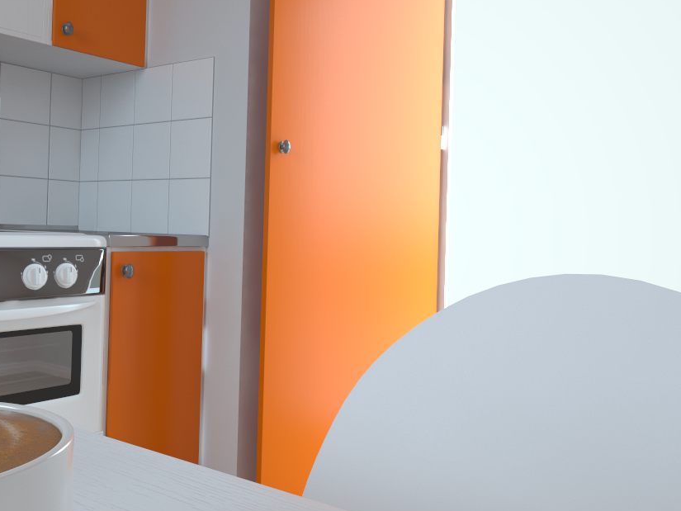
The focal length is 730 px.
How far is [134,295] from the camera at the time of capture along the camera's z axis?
2.02 metres

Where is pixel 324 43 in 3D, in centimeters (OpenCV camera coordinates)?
(-5, -65, 222)

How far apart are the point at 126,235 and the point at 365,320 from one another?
0.84 meters

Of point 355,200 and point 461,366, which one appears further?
point 355,200

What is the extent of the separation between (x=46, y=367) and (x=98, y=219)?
0.85 metres

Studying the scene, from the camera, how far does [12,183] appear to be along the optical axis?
2415mm

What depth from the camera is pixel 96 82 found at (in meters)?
2.55

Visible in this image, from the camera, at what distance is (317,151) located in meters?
2.22

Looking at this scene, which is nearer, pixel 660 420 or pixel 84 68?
pixel 660 420

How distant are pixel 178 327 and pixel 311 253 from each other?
1.48 ft

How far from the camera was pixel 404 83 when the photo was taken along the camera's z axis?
254 cm

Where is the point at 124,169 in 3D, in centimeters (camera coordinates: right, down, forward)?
(-74, -29, 247)

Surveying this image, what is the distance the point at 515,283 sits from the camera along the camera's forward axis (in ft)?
1.64

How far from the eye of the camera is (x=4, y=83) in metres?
2.37

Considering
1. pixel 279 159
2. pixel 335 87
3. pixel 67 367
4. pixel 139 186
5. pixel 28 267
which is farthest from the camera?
pixel 139 186

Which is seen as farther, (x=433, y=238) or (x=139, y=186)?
(x=433, y=238)

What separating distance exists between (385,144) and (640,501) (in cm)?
216

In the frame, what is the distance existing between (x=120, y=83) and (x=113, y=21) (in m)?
0.25

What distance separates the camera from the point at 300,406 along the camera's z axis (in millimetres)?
2215

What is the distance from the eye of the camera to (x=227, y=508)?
0.32 meters

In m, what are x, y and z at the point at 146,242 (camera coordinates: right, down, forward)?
(-0.54, -0.04, 2.04)

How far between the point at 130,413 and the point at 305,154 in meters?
0.89

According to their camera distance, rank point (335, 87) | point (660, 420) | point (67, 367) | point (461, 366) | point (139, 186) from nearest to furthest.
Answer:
point (660, 420) < point (461, 366) < point (67, 367) < point (335, 87) < point (139, 186)
